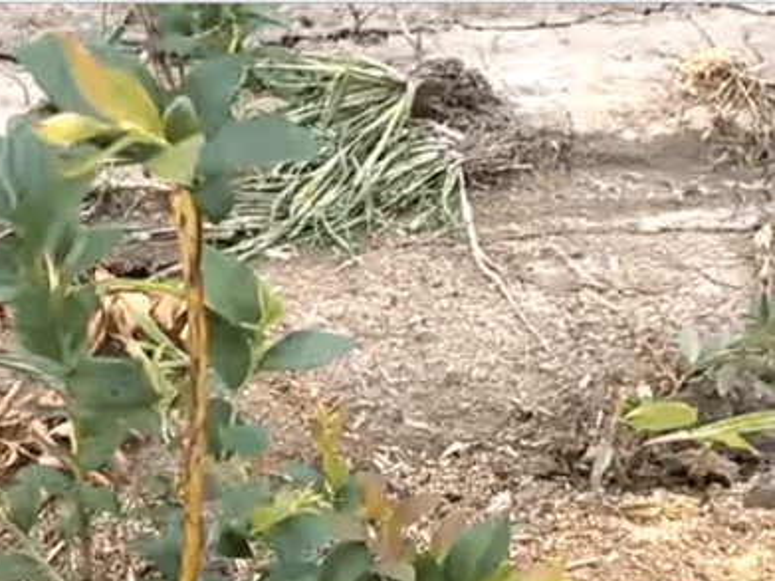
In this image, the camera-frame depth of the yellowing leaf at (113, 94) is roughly 90 centimetres.
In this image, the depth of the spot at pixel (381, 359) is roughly 151 centimetres.
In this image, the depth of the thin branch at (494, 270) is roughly 160 centimetres.
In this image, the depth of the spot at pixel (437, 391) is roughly 148 centimetres.
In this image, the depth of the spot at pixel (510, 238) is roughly 164 centimetres.
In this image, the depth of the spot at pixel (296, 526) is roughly 110 centimetres.
